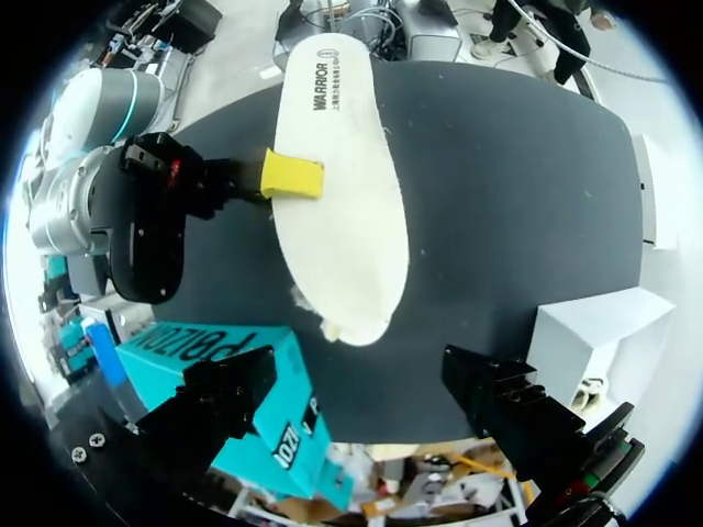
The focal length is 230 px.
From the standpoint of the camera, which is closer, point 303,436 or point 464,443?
point 303,436

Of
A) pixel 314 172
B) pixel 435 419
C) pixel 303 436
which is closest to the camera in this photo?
pixel 314 172

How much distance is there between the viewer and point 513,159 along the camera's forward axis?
0.800 ft

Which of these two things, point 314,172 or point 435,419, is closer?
point 314,172

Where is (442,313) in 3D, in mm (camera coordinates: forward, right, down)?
(307, 117, 60)

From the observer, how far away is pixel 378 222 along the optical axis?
0.145 metres

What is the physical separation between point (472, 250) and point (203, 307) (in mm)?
462

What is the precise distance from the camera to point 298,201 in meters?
0.134

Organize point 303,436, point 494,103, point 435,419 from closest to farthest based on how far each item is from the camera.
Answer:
point 494,103 → point 303,436 → point 435,419

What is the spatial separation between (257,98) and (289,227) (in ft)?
1.016

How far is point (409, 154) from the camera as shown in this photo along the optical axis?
10.48 inches

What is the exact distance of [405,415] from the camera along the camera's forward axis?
1.166 feet

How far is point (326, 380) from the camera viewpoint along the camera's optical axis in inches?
14.07

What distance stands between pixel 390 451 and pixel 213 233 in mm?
1395

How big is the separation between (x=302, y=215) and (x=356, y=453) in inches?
60.36

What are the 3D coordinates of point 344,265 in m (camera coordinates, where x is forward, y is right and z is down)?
(0.143, -0.009, -0.003)

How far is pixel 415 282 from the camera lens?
0.302 metres

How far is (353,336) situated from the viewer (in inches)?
10.58

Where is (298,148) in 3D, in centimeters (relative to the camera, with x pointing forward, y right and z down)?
(13.1, -3.8, -7.8)

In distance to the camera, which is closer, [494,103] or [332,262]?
[332,262]

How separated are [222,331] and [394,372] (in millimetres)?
295

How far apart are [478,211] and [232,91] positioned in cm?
46.3

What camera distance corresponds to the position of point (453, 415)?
0.345 metres
